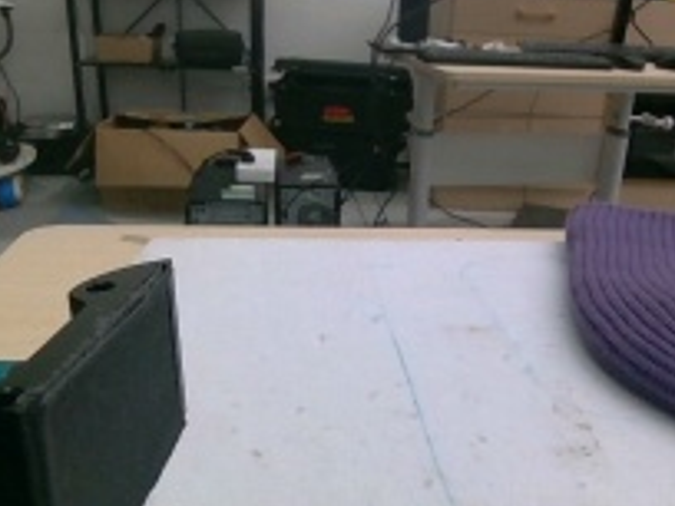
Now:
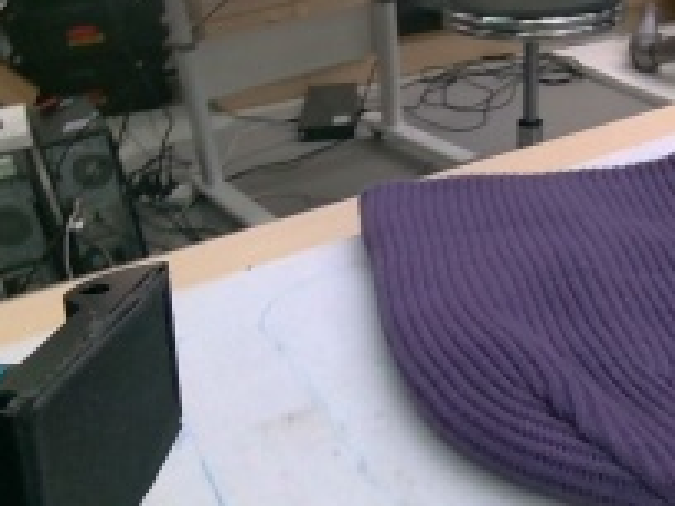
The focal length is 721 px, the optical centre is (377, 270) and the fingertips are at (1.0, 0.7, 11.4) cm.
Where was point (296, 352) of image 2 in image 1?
[487, 294]
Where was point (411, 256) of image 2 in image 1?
[609, 249]
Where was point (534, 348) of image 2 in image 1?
out of view
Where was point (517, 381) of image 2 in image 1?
out of view
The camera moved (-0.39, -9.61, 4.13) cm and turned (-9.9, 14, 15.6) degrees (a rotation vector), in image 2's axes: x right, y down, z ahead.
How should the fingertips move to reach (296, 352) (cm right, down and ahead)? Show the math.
Same point in image 1: (487, 294)
Lens distortion: small
With the camera's turn undone = (487, 294) rotated by (9.9, -14, -15.6) degrees = (297, 163)
Parallax in y = 163 − 352 = -189 px
Pixels from centre = 163 − 270 = -107 px
Depth = (focal length × move down − pixels from centre × move ahead) / parallax = (721 × (-9.61) − (-107) × 4.13) / (-189) = (-6928.81 − (-441.91)) / (-189) = -6486.9 / (-189) = 34.3 cm
Right of the camera = (x − centre x) × depth / focal length = (296 − 377) × 34.3 / 721 = -3.9 cm
Down from the camera = (y − centre y) × depth / focal length = (352 − 270) × 34.3 / 721 = 3.9 cm
Offset = (right, down, depth) − fingertips = (-3.9, 3.9, 34.3) − (1.0, 0.7, 11.4) = (-4.9, 3.2, 22.9) cm
Between the fingers? no
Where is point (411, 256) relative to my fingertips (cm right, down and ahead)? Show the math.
Same point in image 1: (609, 249)
Lens distortion: small
With the camera's turn undone = (609, 249) rotated by (9.9, -14, -15.6) degrees = (400, 90)
Parallax in y = 90 − 256 = -166 px
Pixels from centre = 90 − 270 = -180 px
Depth = (focal length × move down − pixels from centre × move ahead) / parallax = (721 × (-9.61) − (-180) × 4.13) / (-166) = (-6928.81 − (-743.4)) / (-166) = -6185.41 / (-166) = 37.3 cm
Right of the camera = (x − centre x) × depth / focal length = (411 − 377) × 37.3 / 721 = 1.8 cm
Down from the camera = (y − centre y) × depth / focal length = (256 − 270) × 37.3 / 721 = -0.7 cm
Offset = (right, down, depth) − fingertips = (1.8, -0.7, 37.3) − (1.0, 0.7, 11.4) = (0.8, -1.4, 25.9) cm
Between the fingers? no
